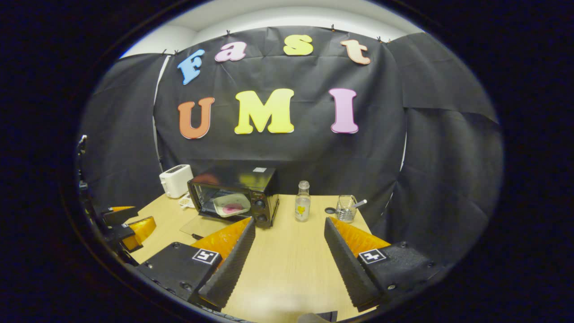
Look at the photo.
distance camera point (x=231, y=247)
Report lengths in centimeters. Approx. 8.8 centimeters.
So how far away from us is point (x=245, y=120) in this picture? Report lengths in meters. Approx. 0.804 meters.
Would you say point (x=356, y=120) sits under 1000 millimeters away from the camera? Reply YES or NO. YES.
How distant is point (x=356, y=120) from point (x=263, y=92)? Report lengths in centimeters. Approx. 58.1 centimeters.
